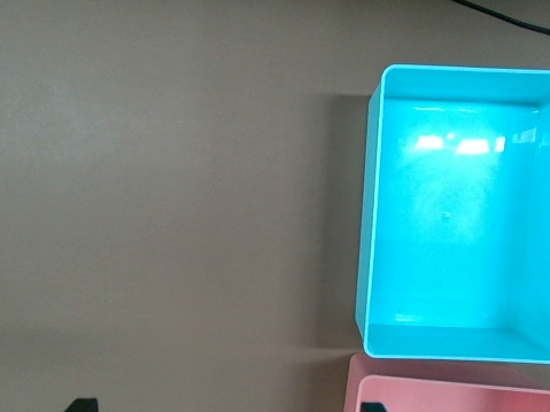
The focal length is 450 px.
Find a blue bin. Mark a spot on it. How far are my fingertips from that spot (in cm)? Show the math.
Where the fingertips would meet: pixel (233, 411), depth ≈ 16.4 cm
Blue bin: pixel (365, 236), depth ≈ 53.7 cm
Ahead = object depth - fingertip depth = 53.7 - 16.4 = 37.3 cm
Right of the fingertips ≈ 13.5 cm
Down from the fingertips ≈ -7.5 cm
Straight-line distance = √(ahead² + right² + down²) = √(37.3² + 13.5² + (-7.5)²) = 40.4 cm
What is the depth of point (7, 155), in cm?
58.1
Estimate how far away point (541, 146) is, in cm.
55.9
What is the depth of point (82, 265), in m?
0.598
